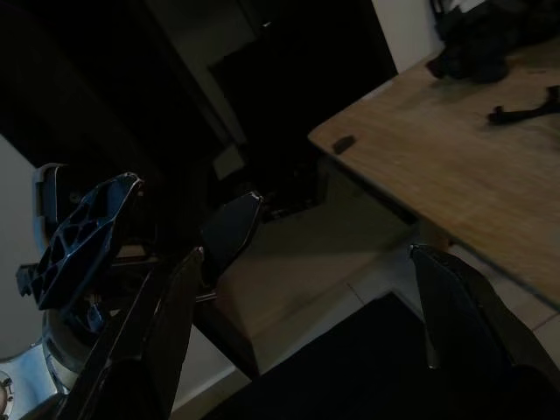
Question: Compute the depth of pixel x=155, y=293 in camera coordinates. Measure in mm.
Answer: 79mm

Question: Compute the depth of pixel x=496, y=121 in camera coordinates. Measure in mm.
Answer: 393mm

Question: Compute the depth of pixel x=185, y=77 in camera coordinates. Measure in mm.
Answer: 918mm

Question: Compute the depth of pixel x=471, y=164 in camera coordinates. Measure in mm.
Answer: 364mm

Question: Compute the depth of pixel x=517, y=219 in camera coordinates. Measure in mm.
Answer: 286mm

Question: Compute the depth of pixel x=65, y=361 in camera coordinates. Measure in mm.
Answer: 173mm

